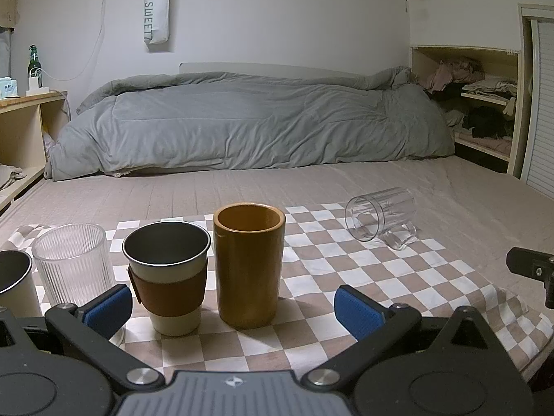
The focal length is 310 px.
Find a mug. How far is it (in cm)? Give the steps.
Position in the image: (166, 253)
Edges: (156, 330), (169, 221)
Apparent size = √((169 - 156)² + (330 - 221)²) = 110 px
Actual size ≈ 11.6 cm
Depth = focal length · actual size / apparent size = 310 · 11.6 / 110 = 32.7 cm
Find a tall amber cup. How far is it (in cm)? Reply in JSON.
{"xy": [244, 283], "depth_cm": 29.2}
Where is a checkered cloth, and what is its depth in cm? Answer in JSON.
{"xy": [424, 276], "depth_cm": 37.8}
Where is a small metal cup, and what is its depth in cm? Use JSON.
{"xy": [0, 278], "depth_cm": 24.3}
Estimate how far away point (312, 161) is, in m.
1.163
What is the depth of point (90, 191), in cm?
87.7
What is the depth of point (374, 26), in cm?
137.5
